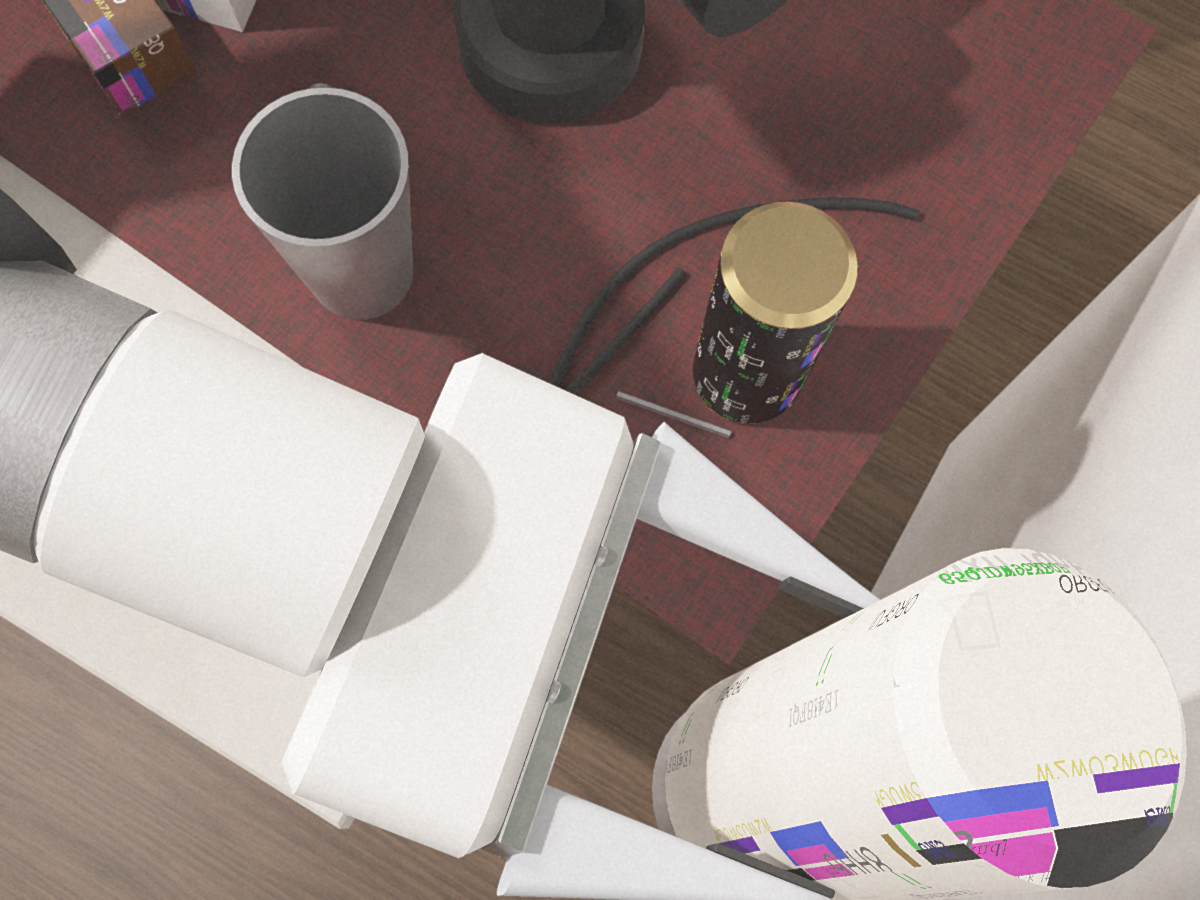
Operator: I want to know how far the cup at <331, 191> is from the camera. Answer in a sentence.
Robot: In this image, the depth of the cup at <331, 191> is roughly 611 mm.
Operator: Find the distance between the point at <816, 866> and the camera. Answer in a sentence.
Robot: From where the picture was taken, the point at <816, 866> is about 293 mm away.
Operator: Measured from the camera, is the can at <771, 309> farther than the point at <969, 594>? Write 1 for yes and 0 for no.
Robot: 1
Operator: Is the point at <172, 34> nearer to the point the photo was taken from than the point at <184, 762>? Write 1 for yes and 0 for no.
Robot: 1
Operator: What distance separates the point at <478, 243> from the camera? Answer in a sentence.
Robot: Measured from the camera, the point at <478, 243> is 646 mm away.
Operator: Which of these two is further from the camera: the point at <1158, 733>, the point at <775, 251>? Answer in a sentence.
Robot: Measured from the camera, the farther of the point at <1158, 733> and the point at <775, 251> is the point at <775, 251>.
Operator: Estimate, in the real 3D scene, the distance from the point at <775, 251> to the can at <771, 309>. Answer in a sentence.
Robot: The estimated distance from the can at <771, 309> to the point at <775, 251> is 24 mm.
